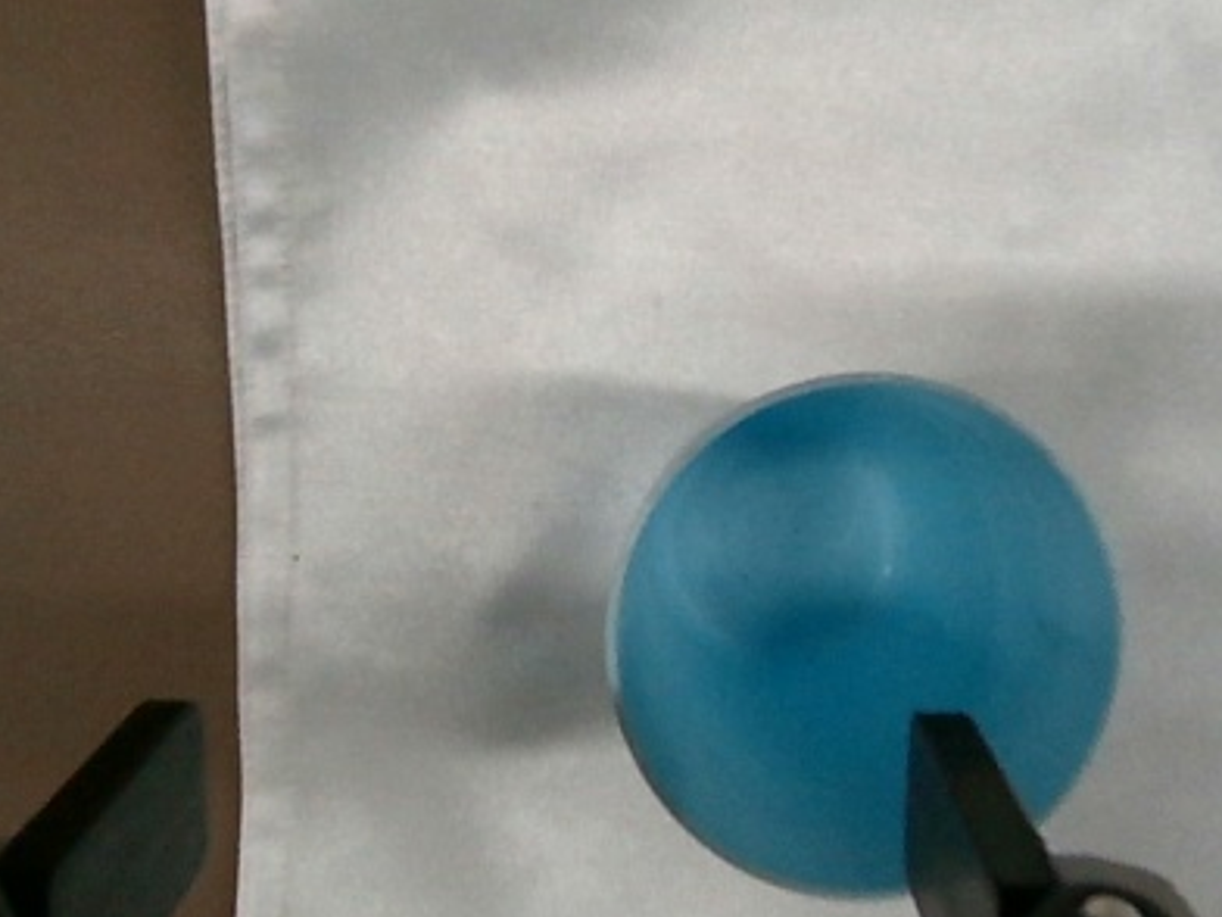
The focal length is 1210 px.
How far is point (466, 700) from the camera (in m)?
0.25
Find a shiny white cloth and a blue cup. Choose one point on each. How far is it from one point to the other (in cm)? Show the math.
Shiny white cloth: pixel (1173, 123), depth ≈ 26.3 cm
Blue cup: pixel (868, 559), depth ≈ 25.7 cm
Offset across the image ≈ 11.6 cm
Depth offset = 26.3 - 25.7 = 0.6 cm
Distance = √(offset across the image² + depth offset²) = √(11.6² + 0.6²) = 11.6 cm
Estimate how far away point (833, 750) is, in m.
0.22
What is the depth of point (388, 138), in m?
0.25
